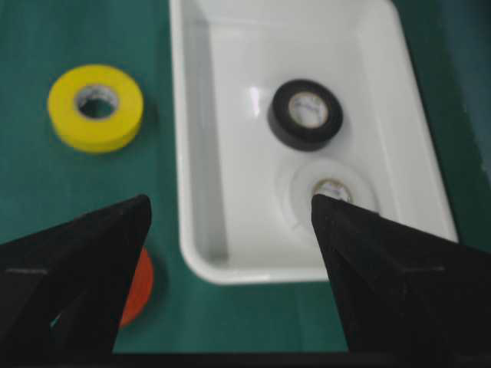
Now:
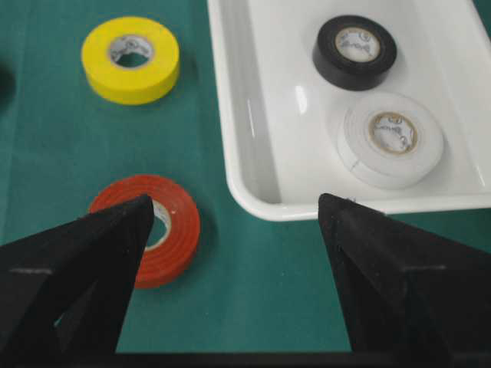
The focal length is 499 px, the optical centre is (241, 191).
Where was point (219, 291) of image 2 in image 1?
[165, 340]
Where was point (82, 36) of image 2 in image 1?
[50, 82]
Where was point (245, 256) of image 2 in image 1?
[192, 307]
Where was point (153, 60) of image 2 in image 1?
[117, 110]
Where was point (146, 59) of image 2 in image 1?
[111, 109]
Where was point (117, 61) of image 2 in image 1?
[83, 109]
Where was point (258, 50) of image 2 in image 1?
[218, 106]
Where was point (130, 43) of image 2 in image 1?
[96, 92]
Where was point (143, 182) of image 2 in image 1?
hidden
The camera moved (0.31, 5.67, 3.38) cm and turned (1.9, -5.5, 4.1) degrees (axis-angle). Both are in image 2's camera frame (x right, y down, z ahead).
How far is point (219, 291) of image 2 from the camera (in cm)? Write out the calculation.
Match in image 1: (165, 340)
Lens distortion: small
With the camera's turn undone = (165, 340) rotated by (-1.9, 5.5, -4.1) degrees = (224, 360)
Disparity in y = 360 − 291 = 69 px
Pixels from centre = 360 − 191 = 169 px
Depth = (focal length × move down − pixels from centre × move ahead) ÷ disparity = (499 × 5.67 − 169 × 3.38) ÷ 69 = (2829.33 − 571.22) ÷ 69 = 2258.11 ÷ 69 = 32.7 cm
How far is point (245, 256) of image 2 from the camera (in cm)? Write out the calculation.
Match in image 1: (192, 307)
Lens distortion: small
With the camera's turn undone = (192, 307) rotated by (-1.9, 5.5, -4.1) degrees = (249, 326)
Disparity in y = 326 − 256 = 70 px
Pixels from centre = 326 − 191 = 135 px
Depth = (focal length × move down − pixels from centre × move ahead) ÷ disparity = (499 × 5.67 − 135 × 3.38) ÷ 70 = (2829.33 − 456.3) ÷ 70 = 2373.03 ÷ 70 = 33.9 cm
